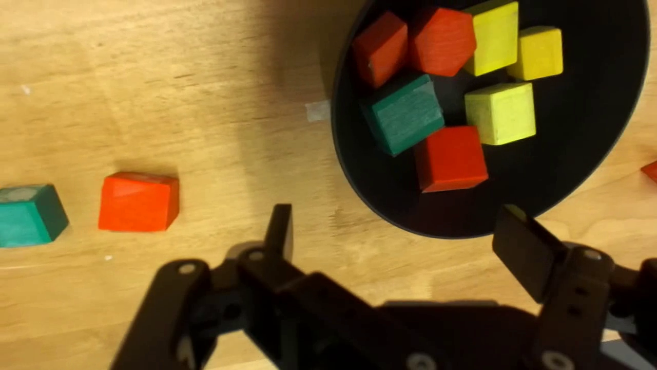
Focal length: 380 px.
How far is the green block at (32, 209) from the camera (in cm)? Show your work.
Real size ≈ 3.8 cm
Opposite edges: (30, 186), (35, 244)
Size in the image = sqrt((35 - 30)^2 + (244 - 186)^2) = 58 px
Depth = focal length * real size / size in the image = 380 * 3.8 / 58 = 24.9 cm
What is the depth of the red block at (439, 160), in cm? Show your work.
Real size ≈ 4.2 cm
Opposite edges: (416, 164), (482, 153)
Size in the image = sqrt((482 - 416)^2 + (164 - 153)^2) = 67 px
Depth = focal length * real size / size in the image = 380 * 4.2 / 67 = 23.8 cm
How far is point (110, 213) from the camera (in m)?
0.234
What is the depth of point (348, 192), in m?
0.289
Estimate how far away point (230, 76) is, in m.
0.239
